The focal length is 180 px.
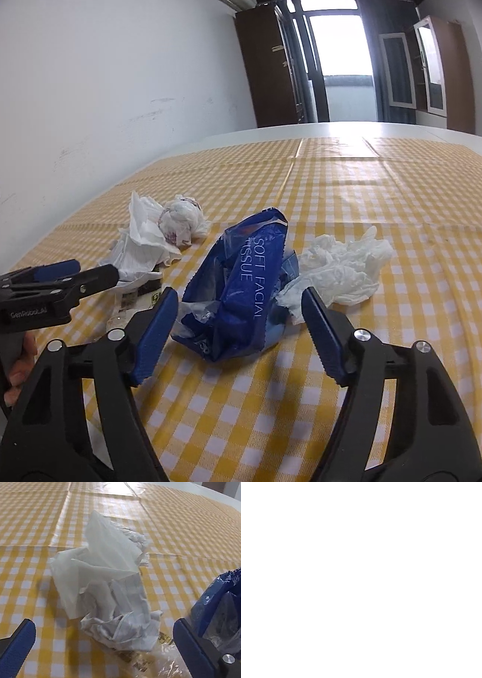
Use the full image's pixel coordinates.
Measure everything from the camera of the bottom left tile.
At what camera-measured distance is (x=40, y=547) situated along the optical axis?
0.231 meters

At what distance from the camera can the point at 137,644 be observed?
13.1 cm

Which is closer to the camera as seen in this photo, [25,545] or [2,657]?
[2,657]

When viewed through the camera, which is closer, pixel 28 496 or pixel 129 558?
pixel 129 558

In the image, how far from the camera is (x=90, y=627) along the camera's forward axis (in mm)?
136

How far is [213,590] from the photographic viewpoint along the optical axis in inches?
6.77

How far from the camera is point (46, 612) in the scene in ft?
0.524

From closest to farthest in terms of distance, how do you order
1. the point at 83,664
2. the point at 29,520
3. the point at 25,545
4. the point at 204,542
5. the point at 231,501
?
1. the point at 83,664
2. the point at 25,545
3. the point at 29,520
4. the point at 204,542
5. the point at 231,501

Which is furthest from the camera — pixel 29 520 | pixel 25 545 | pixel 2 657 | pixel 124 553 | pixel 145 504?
pixel 145 504

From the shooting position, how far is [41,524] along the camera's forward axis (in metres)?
0.278

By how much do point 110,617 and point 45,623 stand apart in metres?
0.063

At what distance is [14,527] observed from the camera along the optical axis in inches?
10.19

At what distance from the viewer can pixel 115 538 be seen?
157 millimetres

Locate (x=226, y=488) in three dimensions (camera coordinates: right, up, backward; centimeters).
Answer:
(156.9, 128.0, -203.6)

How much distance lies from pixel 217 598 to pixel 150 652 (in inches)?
3.37

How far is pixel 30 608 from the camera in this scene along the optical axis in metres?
0.158

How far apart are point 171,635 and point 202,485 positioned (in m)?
2.568

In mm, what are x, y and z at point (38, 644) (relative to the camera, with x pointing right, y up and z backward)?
(-68, -55, -135)

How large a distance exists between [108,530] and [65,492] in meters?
0.344

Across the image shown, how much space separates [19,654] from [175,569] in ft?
0.733

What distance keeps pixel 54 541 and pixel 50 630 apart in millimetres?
145

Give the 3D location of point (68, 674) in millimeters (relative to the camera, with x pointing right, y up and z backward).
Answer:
(-38, -74, -123)
